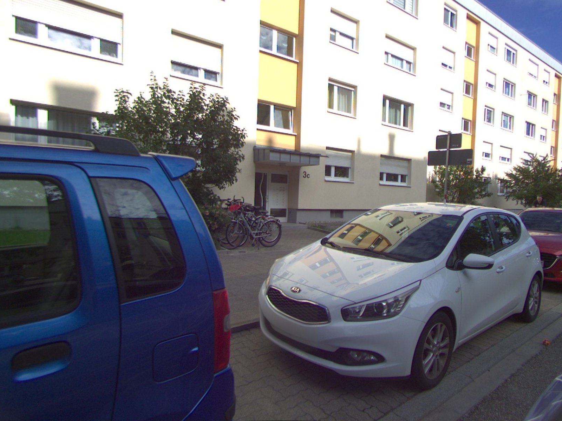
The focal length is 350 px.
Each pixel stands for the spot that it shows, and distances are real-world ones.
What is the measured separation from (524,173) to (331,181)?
19.4m

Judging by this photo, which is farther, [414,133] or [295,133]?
[414,133]

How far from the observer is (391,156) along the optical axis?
17101 mm

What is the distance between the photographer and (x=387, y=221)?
4920mm

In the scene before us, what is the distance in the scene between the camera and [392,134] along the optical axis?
16723 mm

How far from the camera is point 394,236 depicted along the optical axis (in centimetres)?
480

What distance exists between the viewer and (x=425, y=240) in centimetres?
452

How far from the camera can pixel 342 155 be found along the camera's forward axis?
1517 cm

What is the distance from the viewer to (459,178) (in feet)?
73.3

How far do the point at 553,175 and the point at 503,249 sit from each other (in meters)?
27.7

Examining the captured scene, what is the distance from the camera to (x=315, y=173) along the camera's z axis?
46.3ft

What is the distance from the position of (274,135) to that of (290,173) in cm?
169

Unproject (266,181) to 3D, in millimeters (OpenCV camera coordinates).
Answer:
(-519, -1084, 13586)

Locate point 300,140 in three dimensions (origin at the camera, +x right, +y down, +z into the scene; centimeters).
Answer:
(78, -263, 1363)

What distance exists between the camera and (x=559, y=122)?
37068 mm

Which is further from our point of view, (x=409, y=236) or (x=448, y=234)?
(x=409, y=236)

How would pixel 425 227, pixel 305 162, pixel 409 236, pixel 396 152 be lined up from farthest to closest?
pixel 396 152 > pixel 305 162 > pixel 425 227 > pixel 409 236

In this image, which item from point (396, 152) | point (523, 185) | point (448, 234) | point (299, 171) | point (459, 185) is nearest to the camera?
point (448, 234)

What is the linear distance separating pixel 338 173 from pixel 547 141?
103 ft

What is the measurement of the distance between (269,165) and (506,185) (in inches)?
873

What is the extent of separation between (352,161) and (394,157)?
2.98 m

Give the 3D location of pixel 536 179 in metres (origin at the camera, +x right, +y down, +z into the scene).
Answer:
(19.13, -2.23, 25.65)

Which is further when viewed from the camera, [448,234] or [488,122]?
[488,122]
